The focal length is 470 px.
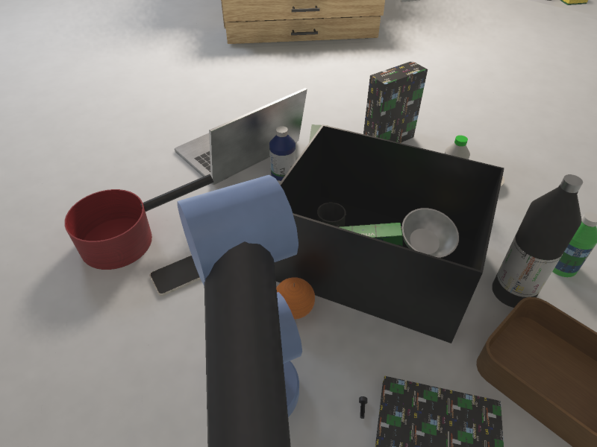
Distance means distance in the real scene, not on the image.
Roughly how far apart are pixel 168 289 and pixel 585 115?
4.547 ft

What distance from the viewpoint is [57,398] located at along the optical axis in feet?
2.75

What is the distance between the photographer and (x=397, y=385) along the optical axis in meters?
0.83

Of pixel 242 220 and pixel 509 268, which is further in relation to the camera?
pixel 509 268

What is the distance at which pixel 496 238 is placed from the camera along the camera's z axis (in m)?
1.11

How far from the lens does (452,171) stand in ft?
3.29

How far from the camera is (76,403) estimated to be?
0.83 metres

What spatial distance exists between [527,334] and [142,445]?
746 millimetres

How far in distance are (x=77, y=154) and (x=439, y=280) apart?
1.08 m

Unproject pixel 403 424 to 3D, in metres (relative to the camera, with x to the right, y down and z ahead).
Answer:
(0.176, 0.338, 0.783)

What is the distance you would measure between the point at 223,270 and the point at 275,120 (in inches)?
31.70

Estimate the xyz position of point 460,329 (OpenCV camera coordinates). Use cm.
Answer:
(32.5, 21.4, 93.5)

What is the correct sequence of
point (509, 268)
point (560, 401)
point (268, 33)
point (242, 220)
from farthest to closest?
1. point (268, 33)
2. point (509, 268)
3. point (560, 401)
4. point (242, 220)

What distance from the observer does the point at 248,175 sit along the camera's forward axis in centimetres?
128.2

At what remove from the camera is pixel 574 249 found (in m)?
0.97

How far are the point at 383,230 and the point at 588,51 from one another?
1458 mm

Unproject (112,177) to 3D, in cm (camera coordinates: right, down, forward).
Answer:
(-51.1, -12.6, 127.7)

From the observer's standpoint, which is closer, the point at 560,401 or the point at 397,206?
the point at 560,401

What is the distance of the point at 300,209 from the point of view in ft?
3.56

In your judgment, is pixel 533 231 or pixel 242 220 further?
pixel 533 231

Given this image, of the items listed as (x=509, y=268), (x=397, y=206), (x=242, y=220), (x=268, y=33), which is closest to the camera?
(x=242, y=220)

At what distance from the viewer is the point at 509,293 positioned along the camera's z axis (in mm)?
953

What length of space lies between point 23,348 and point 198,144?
70.1 centimetres
